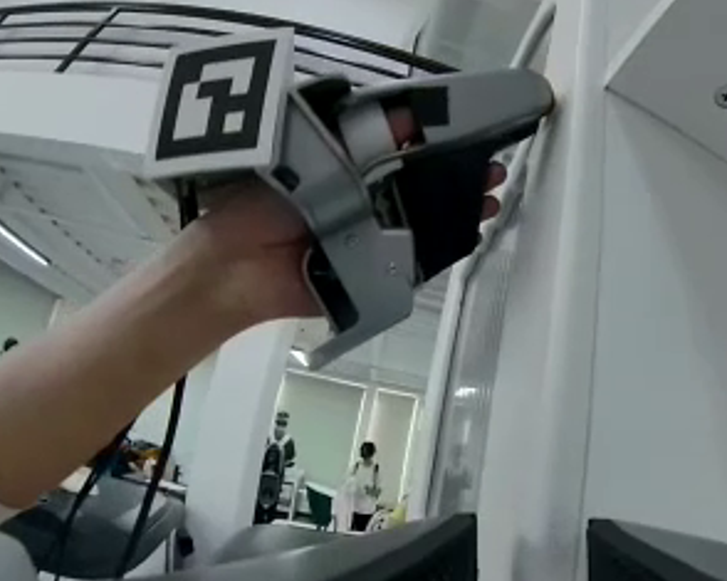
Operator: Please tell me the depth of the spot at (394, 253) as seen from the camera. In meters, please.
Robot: 0.174
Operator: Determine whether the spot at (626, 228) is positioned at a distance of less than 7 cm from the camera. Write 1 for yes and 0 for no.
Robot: 0
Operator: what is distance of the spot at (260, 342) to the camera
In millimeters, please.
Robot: 1533
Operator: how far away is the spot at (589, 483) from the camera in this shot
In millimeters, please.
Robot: 98
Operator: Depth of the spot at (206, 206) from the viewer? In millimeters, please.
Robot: 187
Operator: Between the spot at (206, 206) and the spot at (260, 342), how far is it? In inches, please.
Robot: 55.2
